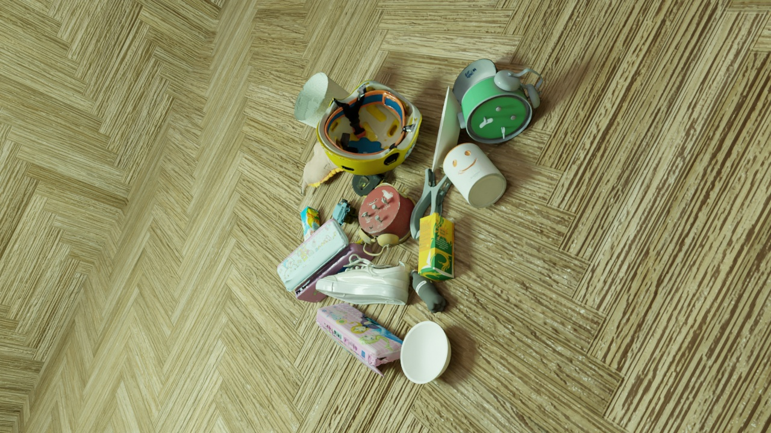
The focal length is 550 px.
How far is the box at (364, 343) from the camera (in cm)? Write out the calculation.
Endpoints: (321, 307), (393, 361)
True size ≈ 18.4 cm
Size in pixels = √((393 - 321)² + (361 - 307)²) = 90 px
Depth = focal length × true size / size in pixels = 550 × 18.4 / 90 = 112.4 cm
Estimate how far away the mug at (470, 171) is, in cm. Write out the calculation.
Endpoints: (451, 149), (496, 201)
True size ≈ 13.0 cm
Size in pixels = √((496 - 451)² + (201 - 149)²) = 69 px
Depth = focal length × true size / size in pixels = 550 × 13.0 / 69 = 103.6 cm
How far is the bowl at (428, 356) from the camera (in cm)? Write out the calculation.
Endpoints: (426, 320), (425, 383)
True size ≈ 11.3 cm
Size in pixels = √((426 - 425)² + (383 - 320)²) = 63 px
Depth = focal length × true size / size in pixels = 550 × 11.3 / 63 = 98.7 cm
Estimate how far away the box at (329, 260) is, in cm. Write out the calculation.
Endpoints: (287, 290), (347, 237)
True size ≈ 18.2 cm
Size in pixels = √((347 - 287)² + (290 - 237)²) = 80 px
Depth = focal length × true size / size in pixels = 550 × 18.2 / 80 = 125.1 cm
